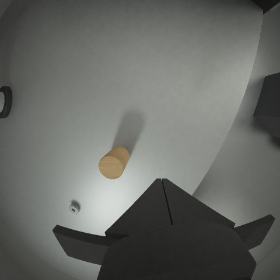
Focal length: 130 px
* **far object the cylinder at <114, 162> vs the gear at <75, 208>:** gear
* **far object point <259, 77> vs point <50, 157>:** point <259, 77>
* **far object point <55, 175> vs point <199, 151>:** point <55, 175>
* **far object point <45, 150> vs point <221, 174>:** point <221, 174>
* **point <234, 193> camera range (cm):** 114.1
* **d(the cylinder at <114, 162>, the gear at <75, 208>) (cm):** 18.3
